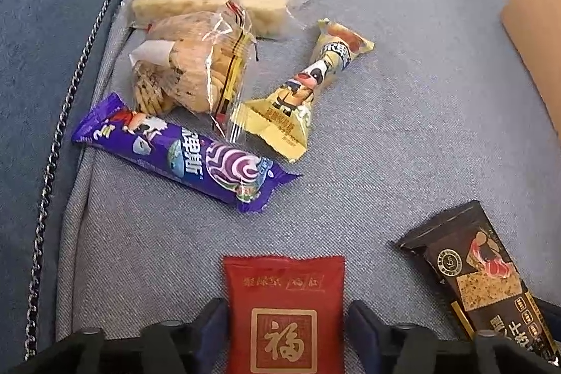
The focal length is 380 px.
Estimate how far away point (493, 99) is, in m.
0.23
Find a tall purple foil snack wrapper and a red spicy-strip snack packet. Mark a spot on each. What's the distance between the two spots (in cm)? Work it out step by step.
Tall purple foil snack wrapper: at (240, 178), depth ≈ 17.1 cm
Red spicy-strip snack packet: at (285, 360), depth ≈ 14.4 cm
Offset in the image plane ≈ 7.9 cm
Depth offset = 17.1 - 14.4 = 2.7 cm
Straight-line distance = √(offset in the image plane² + depth offset²) = √(7.9² + 2.7²) = 8.3 cm
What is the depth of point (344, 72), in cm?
22.7
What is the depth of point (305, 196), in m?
0.19
